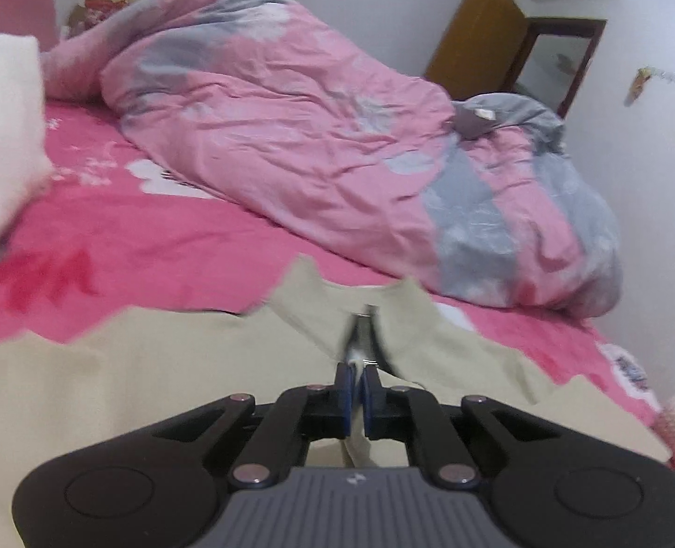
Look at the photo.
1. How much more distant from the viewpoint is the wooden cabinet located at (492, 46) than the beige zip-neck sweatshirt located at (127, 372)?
Roughly 171.9 cm.
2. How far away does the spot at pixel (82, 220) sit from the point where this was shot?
It's about 30.3 cm away.
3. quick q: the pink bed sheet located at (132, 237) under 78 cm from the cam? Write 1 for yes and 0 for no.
1
